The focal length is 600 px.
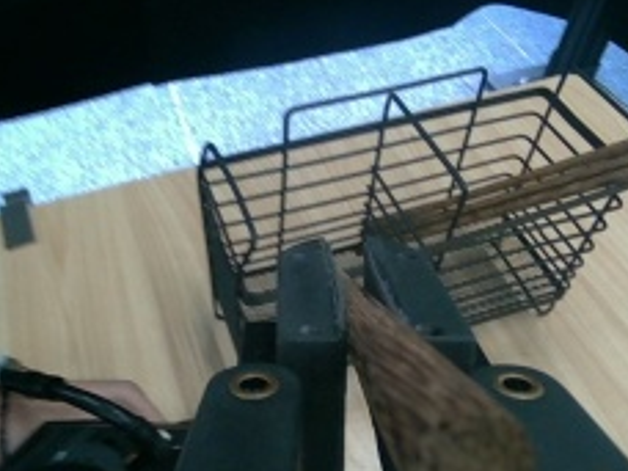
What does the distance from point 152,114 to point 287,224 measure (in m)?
1.158

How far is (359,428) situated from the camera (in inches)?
13.36

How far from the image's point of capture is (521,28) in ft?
5.857

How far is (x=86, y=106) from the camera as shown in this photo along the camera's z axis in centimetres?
150.3

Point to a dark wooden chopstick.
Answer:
(428, 409)

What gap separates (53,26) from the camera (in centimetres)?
110.2

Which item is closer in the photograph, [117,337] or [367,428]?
[367,428]

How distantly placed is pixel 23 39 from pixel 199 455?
1.220m

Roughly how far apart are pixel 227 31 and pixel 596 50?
89.8 centimetres

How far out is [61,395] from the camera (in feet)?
0.741

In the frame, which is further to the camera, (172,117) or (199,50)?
(172,117)

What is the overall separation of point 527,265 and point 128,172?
111.6 cm

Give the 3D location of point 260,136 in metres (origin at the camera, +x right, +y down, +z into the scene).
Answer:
(-0.126, -0.230, 1.399)

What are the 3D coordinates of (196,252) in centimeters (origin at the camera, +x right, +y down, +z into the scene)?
(-8.3, 1.2, 42.0)

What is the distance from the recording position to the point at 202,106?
1.470m

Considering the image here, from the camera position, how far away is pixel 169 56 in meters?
1.262

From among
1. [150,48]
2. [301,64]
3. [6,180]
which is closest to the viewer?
[150,48]

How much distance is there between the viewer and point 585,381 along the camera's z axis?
366mm
